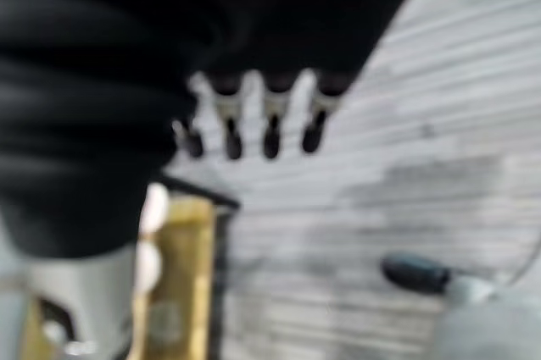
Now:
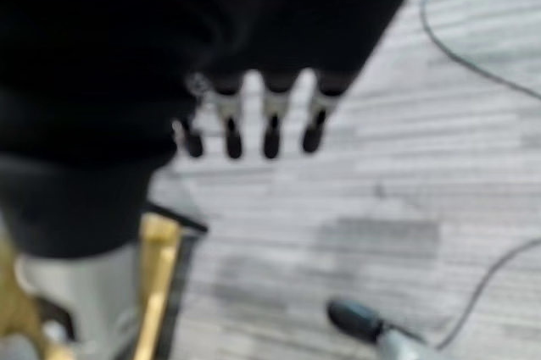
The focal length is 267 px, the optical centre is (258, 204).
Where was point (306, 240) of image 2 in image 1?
[348, 200]
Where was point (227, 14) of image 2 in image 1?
on the gripper
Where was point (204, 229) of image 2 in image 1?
[236, 205]
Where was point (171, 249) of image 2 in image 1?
[209, 229]
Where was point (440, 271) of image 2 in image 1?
[509, 209]
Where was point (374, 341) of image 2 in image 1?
[439, 290]
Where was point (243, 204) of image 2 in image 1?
[273, 172]
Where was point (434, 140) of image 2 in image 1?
[484, 63]
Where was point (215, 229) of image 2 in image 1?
[248, 204]
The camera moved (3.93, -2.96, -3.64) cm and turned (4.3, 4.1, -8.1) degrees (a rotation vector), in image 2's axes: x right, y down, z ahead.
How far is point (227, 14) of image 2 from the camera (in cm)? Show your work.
Match in image 1: it moves with the camera, so can't triangulate
Depth: about 6.8 cm
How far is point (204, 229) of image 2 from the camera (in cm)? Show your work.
Match in image 1: (236, 205)
Lens distortion: small
Without the rotation = (236, 205) rotated by (-4.3, -4.1, 8.1) degrees = (215, 221)
Disparity in x = 215 - 204 = 11 px
Pixels from centre = 215 - 258 = -43 px
Depth = (focal length * move right - pixels from centre * move ahead) / disparity = (267 * 3.93 - (-43) * (-3.64)) / 11 = (1049.31 - 156.52) / 11 = 892.79 / 11 = 81.2 cm
